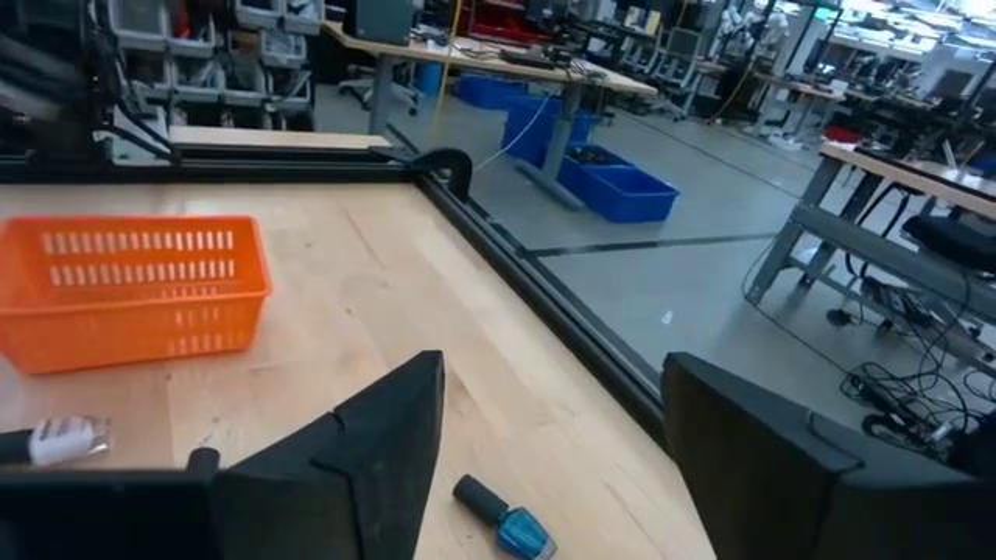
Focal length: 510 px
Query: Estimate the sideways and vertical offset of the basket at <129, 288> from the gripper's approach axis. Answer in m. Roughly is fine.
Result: Left 0.29 meters, down 0.08 meters.
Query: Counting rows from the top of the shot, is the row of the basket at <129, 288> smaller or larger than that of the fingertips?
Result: Smaller.
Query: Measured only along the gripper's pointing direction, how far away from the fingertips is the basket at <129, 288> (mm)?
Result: 258 millimeters.
